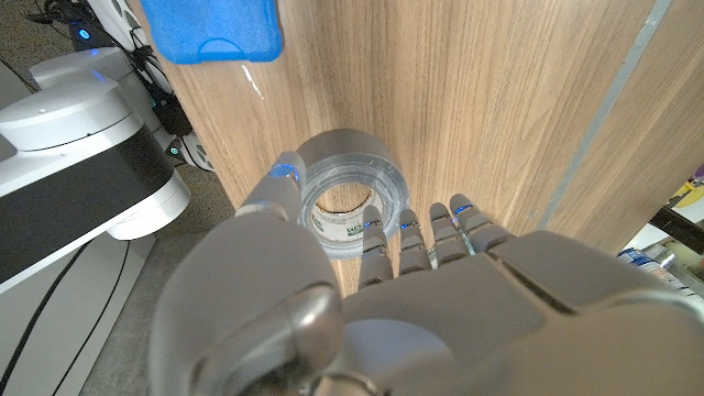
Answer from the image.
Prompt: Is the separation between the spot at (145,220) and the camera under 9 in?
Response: No.

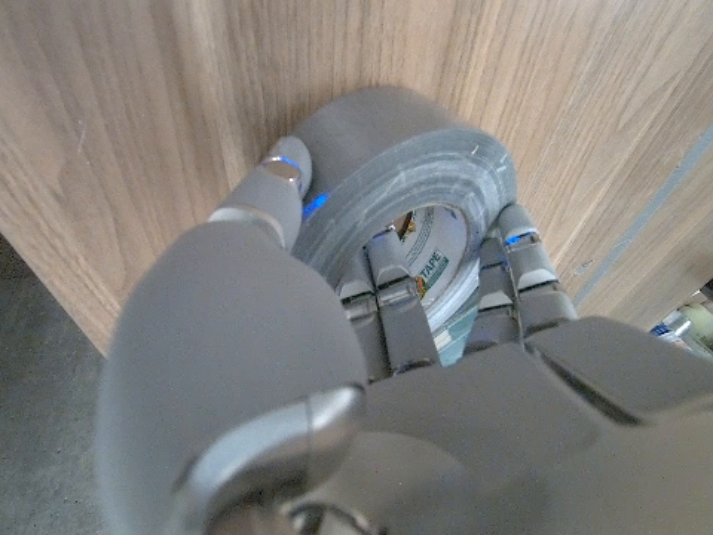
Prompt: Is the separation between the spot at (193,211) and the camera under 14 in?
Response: Yes.

